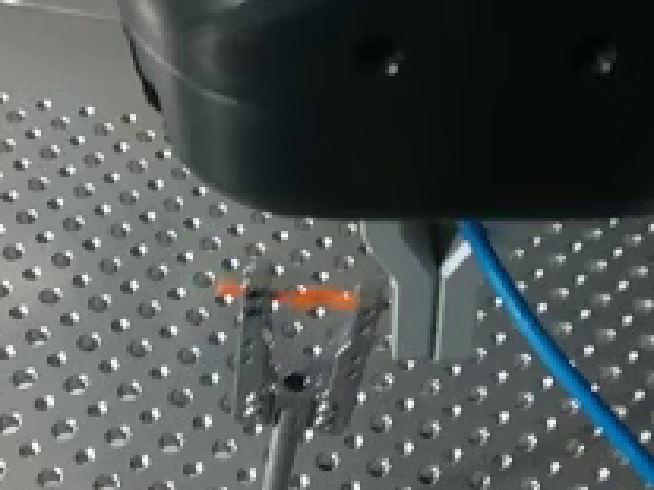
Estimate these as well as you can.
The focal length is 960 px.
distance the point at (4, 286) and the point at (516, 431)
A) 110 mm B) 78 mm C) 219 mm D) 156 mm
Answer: C)
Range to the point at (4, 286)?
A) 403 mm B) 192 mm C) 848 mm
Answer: A)
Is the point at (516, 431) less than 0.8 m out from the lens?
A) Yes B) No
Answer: A)
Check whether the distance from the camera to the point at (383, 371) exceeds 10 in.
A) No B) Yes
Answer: B)
